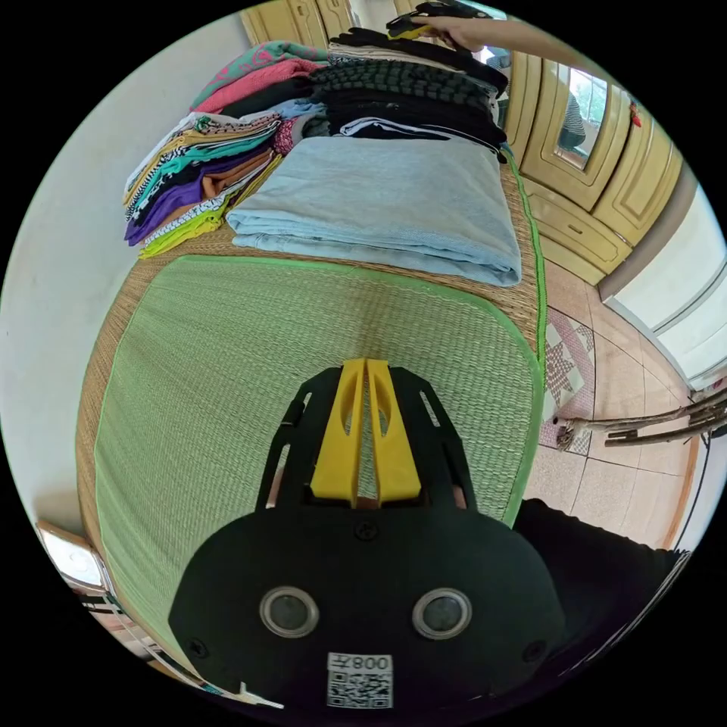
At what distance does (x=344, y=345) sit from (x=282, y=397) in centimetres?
6.8

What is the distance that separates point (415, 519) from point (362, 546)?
1.6 centimetres

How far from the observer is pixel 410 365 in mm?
165

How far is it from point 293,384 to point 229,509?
133 mm

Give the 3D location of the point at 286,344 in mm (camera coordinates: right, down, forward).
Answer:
(-72, -24, 182)

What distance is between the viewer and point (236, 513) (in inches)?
5.64

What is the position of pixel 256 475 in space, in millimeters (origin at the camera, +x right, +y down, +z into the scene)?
(-93, 88, 152)

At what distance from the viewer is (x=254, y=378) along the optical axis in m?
0.18

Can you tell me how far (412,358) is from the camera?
16.7 centimetres

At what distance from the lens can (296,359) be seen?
6.96 inches

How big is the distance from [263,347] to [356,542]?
0.591 feet

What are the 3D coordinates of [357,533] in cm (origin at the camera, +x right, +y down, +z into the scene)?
(-0.3, 4.3, 4.7)

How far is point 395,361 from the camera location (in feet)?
0.55

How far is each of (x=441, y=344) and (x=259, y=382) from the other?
0.16m

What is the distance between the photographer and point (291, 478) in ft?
0.21

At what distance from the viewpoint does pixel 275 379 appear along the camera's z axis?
0.17 metres

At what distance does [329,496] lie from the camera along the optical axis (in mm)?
61

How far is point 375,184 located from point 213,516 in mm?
411
